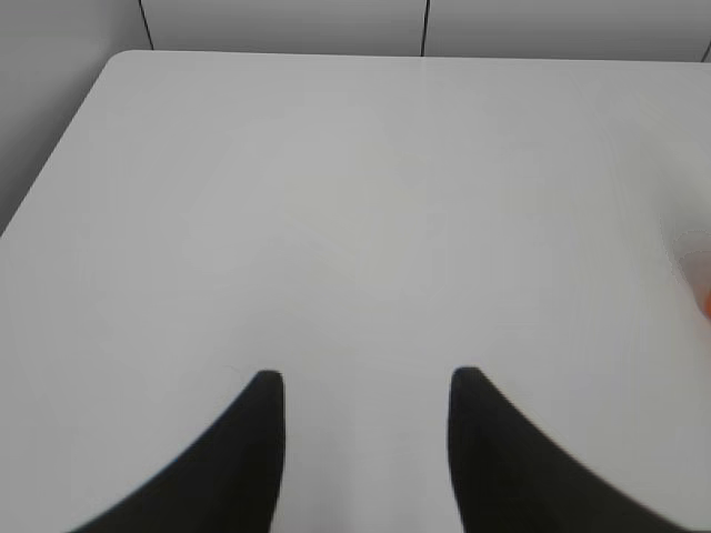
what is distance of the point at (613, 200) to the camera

Around 47.1 centimetres.

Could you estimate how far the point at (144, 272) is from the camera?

Around 39.9 centimetres.

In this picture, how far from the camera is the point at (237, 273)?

Around 40.1 centimetres.

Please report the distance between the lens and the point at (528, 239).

Around 43.6 centimetres.

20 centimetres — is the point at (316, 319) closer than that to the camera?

No.

